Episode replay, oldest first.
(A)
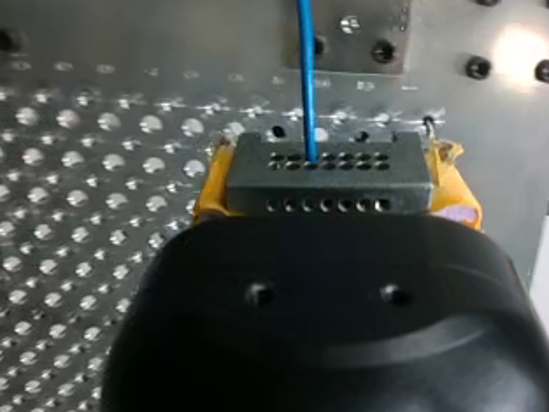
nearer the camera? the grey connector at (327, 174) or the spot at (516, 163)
the grey connector at (327, 174)
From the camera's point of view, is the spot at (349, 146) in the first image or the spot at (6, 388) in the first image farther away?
the spot at (6, 388) in the first image
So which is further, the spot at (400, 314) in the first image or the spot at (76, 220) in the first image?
the spot at (76, 220) in the first image
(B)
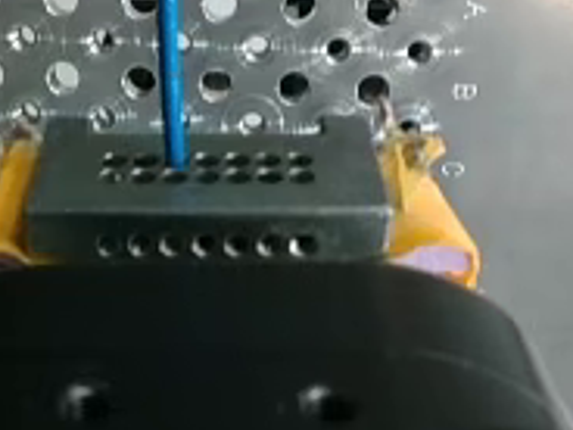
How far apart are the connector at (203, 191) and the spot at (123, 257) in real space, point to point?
approx. 13 millimeters
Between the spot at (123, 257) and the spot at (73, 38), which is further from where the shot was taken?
the spot at (73, 38)
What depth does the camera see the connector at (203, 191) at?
approx. 114 millimeters
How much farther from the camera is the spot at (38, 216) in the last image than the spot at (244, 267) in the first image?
35 millimeters
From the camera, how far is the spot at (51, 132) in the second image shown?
approx. 124 millimeters
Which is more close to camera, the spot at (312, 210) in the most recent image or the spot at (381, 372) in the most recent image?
the spot at (381, 372) in the most recent image
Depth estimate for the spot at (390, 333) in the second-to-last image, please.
approx. 62 millimeters
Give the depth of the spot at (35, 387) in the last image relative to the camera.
approx. 68 millimeters
